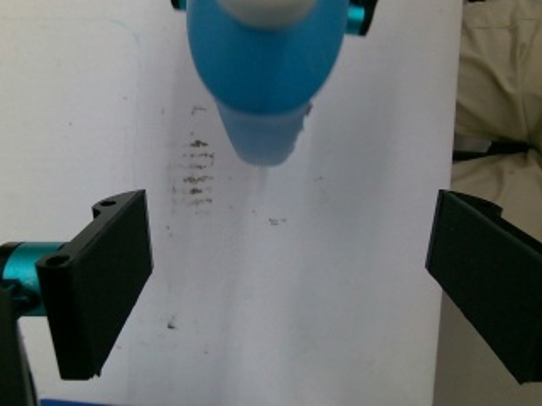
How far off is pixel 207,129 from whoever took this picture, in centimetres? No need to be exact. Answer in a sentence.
Measured from the camera, pixel 207,129 is 35 cm away.

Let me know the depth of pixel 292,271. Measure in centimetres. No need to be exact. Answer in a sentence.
The camera sees pixel 292,271 at a depth of 35 cm.

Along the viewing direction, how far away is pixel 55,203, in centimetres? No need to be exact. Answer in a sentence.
From where the picture was taken, pixel 55,203 is about 36 cm away.

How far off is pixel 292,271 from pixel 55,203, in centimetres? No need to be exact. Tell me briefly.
Straight-line distance, pixel 55,203 to pixel 292,271: 24 cm.

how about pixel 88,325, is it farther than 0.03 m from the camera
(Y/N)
Y.

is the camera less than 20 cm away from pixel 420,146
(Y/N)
N.

